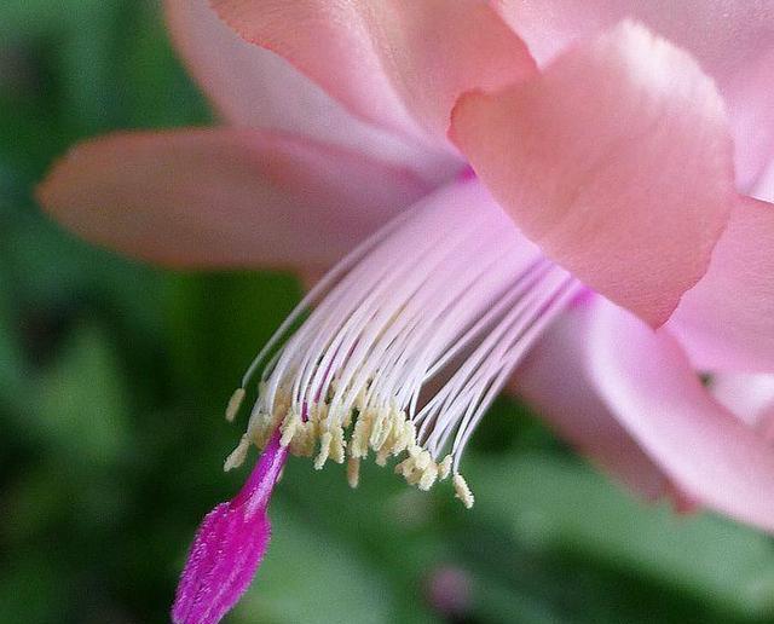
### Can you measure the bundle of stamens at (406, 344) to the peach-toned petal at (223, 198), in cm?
approximately 2.0 centimetres

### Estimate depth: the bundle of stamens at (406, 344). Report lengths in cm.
approximately 10.6 centimetres

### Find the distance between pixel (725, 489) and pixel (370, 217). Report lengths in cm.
approximately 3.0 centimetres

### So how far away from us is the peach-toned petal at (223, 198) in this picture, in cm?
approximately 11.7 centimetres

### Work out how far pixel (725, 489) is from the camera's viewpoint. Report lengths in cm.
approximately 10.6 centimetres

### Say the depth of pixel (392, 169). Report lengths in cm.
approximately 11.3 centimetres

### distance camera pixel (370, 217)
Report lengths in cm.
approximately 11.7 centimetres

